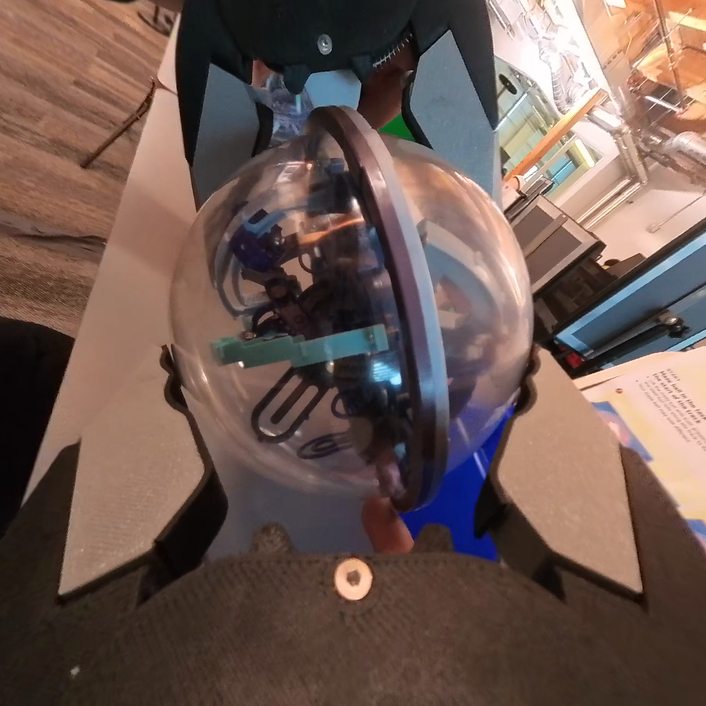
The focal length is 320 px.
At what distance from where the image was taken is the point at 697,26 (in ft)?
11.51

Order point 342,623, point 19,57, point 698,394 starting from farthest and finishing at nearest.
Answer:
point 19,57
point 698,394
point 342,623

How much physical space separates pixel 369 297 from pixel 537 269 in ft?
3.03

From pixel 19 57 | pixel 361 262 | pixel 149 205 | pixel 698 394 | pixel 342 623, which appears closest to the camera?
pixel 342 623

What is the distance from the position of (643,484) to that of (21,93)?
2.28 metres

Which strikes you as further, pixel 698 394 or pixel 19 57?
pixel 19 57

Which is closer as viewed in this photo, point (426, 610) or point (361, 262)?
point (426, 610)

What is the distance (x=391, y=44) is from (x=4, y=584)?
0.623 ft

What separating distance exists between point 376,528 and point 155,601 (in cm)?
9.4

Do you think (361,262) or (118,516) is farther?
(361,262)

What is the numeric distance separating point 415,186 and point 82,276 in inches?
52.18

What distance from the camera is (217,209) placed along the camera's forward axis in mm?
111

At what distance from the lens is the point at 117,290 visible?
0.769ft

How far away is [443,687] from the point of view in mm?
39

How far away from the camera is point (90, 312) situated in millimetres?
214

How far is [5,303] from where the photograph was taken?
86.7 centimetres

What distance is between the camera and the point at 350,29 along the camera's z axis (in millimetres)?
122

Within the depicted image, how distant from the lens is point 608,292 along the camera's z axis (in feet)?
2.04

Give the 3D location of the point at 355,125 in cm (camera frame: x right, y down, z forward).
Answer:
(0.1, -6.6, 9.3)

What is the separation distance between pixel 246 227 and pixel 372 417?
0.07m

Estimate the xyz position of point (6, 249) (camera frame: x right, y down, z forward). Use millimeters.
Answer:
(-1034, -307, 953)

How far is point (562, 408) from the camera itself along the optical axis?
3.52 inches

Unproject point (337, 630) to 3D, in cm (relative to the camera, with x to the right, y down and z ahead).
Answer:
(-0.2, 3.9, 4.3)
